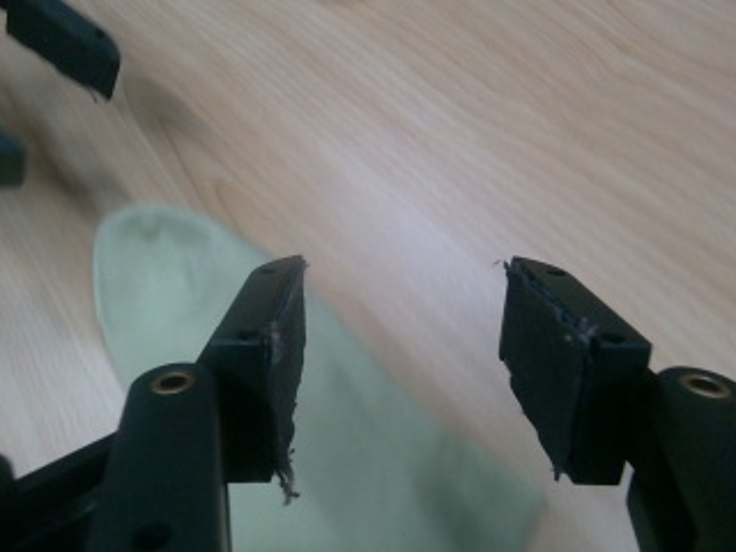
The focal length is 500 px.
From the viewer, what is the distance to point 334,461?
15.2 cm

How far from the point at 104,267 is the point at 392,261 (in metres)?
0.107

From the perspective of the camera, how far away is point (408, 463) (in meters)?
0.153

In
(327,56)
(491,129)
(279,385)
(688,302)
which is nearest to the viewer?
(279,385)

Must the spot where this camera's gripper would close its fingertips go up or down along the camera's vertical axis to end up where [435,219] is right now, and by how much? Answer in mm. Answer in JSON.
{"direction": "up", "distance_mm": 29}

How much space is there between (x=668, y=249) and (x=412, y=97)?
0.412 ft

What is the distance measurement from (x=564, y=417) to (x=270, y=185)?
162 mm

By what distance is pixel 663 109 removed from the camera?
0.227 meters

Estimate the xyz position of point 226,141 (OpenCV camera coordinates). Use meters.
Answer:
(-0.064, -0.061, 0.223)

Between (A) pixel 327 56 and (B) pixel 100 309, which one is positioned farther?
(A) pixel 327 56

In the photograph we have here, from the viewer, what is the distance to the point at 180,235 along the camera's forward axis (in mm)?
186

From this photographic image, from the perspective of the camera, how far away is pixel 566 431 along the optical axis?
7.8 cm

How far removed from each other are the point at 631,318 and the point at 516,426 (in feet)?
0.194

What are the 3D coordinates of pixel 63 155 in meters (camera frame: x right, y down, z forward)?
(-0.138, -0.055, 0.222)

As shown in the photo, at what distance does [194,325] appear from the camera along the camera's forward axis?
6.94 inches

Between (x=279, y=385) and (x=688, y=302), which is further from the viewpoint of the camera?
(x=688, y=302)

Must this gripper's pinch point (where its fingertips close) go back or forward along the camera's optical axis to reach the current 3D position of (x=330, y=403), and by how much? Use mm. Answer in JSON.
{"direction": "forward", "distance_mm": 52}

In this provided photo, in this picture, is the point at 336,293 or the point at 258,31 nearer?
the point at 336,293

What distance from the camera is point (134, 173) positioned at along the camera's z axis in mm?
215

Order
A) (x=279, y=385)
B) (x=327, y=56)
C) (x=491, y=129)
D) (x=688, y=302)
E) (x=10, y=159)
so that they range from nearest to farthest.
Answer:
(x=279, y=385)
(x=10, y=159)
(x=688, y=302)
(x=491, y=129)
(x=327, y=56)

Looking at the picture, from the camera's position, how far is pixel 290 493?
14.5 cm

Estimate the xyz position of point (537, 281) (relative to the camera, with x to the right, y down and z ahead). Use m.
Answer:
(0.031, 0.001, 0.092)

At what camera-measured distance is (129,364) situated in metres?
0.172

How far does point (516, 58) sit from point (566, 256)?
11.3 cm

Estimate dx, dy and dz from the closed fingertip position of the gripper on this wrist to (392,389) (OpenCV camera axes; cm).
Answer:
(0.2, 3.2, 5.5)

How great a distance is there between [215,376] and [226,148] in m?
0.170

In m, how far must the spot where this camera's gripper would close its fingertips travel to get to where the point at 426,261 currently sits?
0.082
